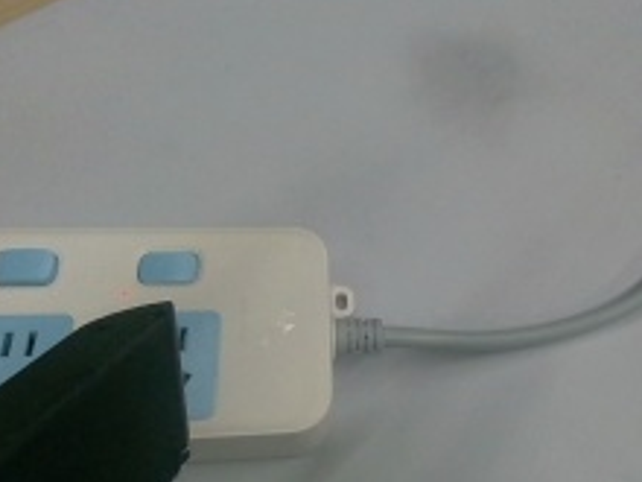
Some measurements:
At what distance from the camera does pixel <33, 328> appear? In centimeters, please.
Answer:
19.9 cm
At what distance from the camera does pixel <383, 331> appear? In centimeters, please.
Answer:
21.0 cm
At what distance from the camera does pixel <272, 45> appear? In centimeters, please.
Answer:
30.6 cm
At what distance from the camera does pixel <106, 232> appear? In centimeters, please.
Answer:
21.8 cm
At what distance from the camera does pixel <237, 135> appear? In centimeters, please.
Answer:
27.8 cm
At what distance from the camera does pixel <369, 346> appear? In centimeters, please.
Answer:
20.7 cm
